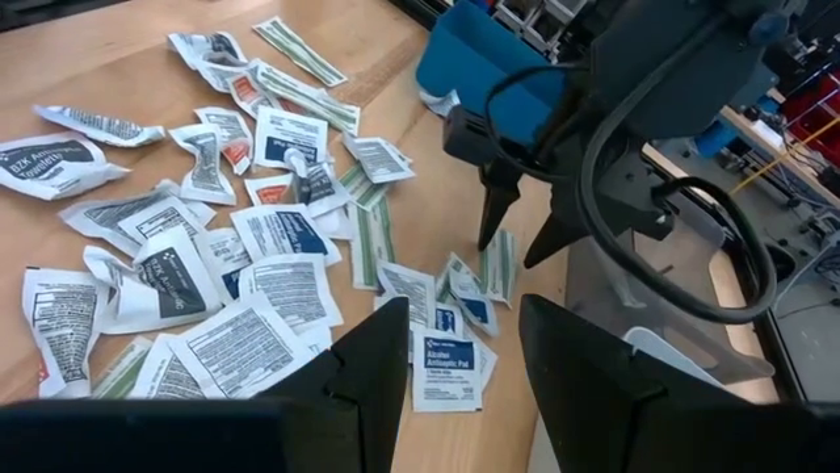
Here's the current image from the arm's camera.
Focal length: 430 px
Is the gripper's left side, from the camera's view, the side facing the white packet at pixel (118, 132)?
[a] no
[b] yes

[b] yes

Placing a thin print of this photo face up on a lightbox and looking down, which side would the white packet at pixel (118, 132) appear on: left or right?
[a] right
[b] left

[b] left

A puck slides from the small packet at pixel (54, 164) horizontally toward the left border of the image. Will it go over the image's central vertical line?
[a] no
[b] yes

[a] no

